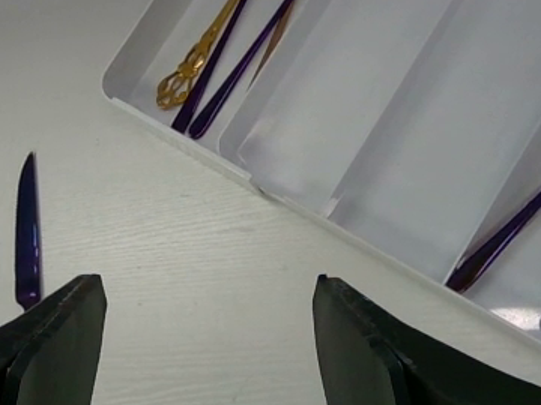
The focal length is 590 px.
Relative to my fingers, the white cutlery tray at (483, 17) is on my right.
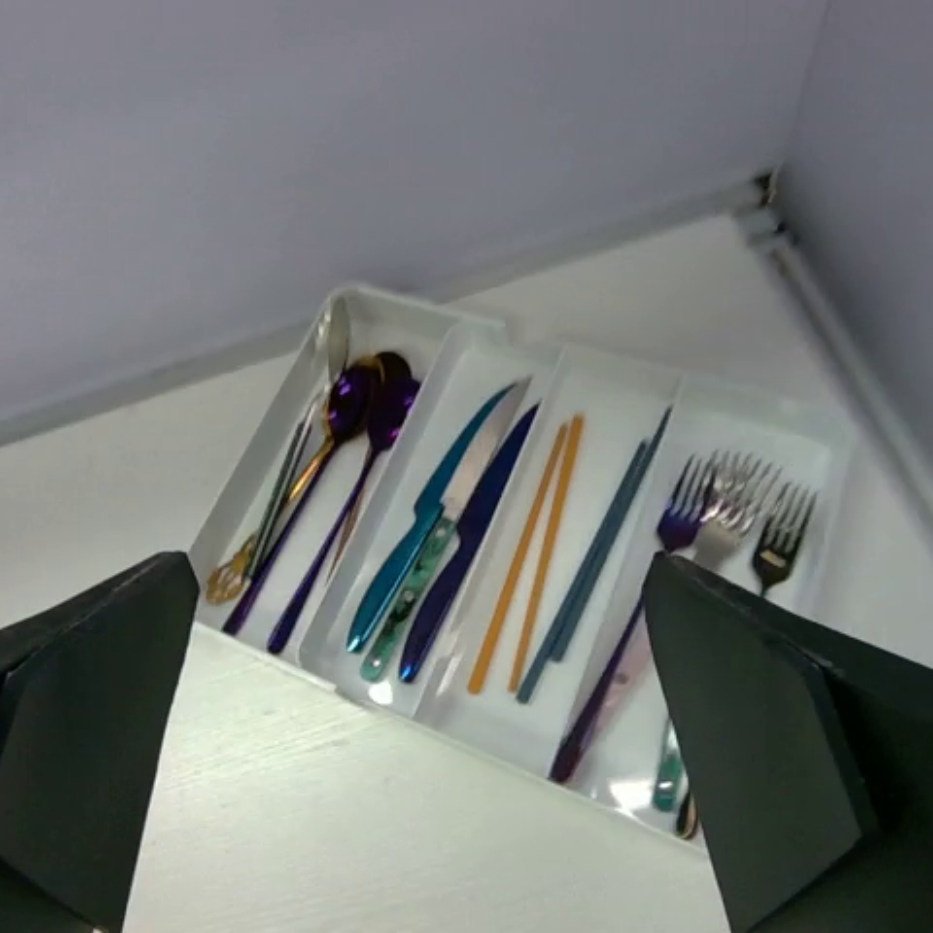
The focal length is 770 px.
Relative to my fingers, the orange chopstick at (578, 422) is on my right.
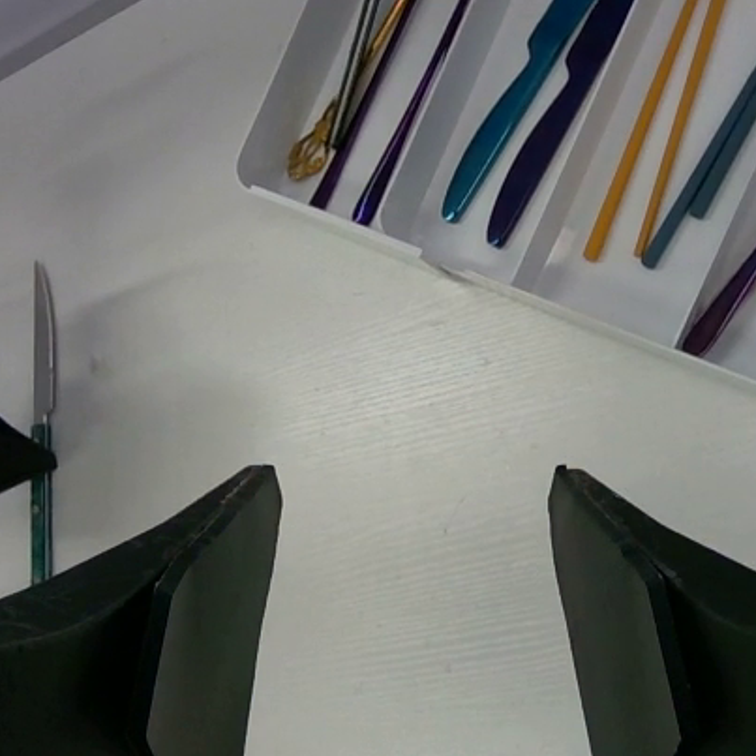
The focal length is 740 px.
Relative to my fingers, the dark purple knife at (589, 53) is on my right.
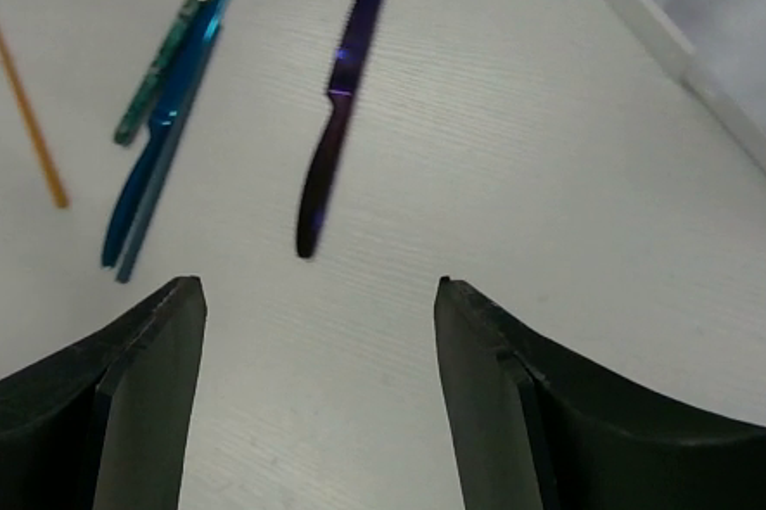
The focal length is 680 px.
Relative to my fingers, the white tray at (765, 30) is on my right.
